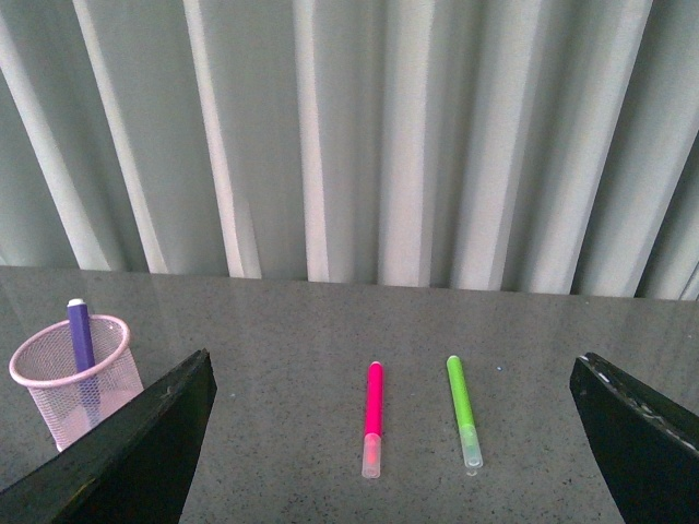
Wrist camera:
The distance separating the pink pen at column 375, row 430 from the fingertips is 33.2 centimeters.
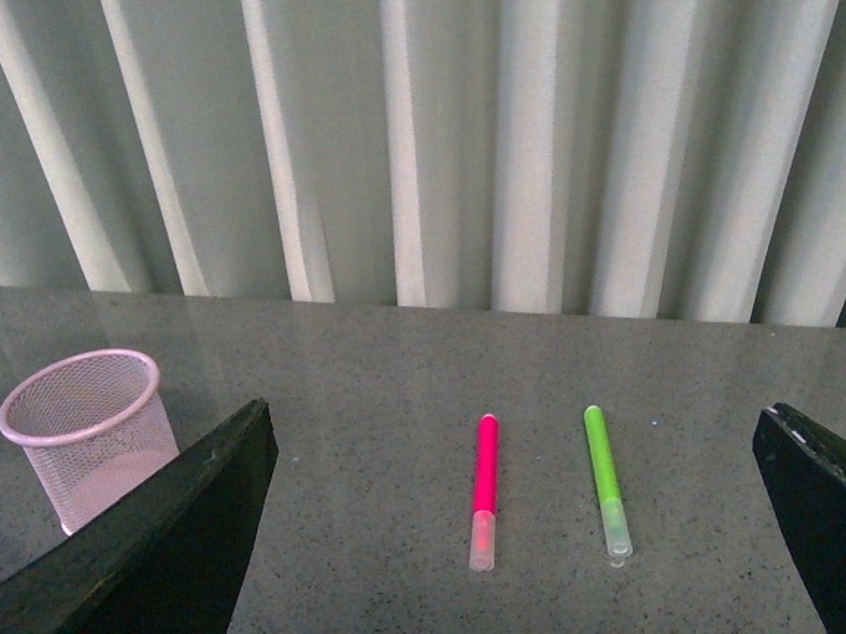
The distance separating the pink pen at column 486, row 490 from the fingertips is 34.1 centimeters.
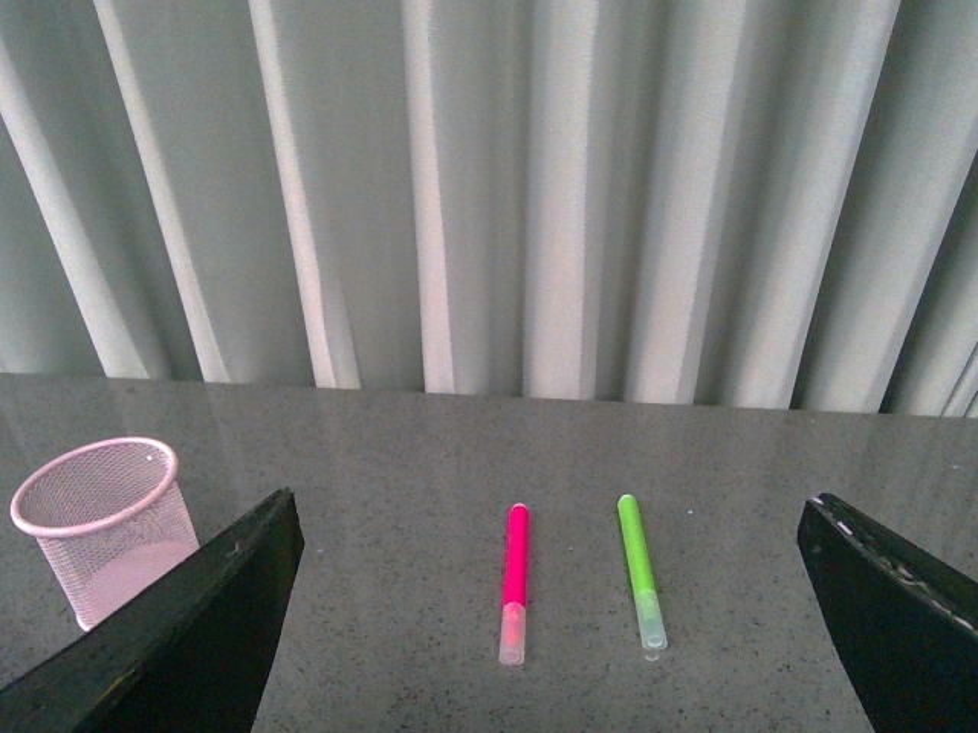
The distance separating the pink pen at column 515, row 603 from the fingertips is 33.3 centimeters.
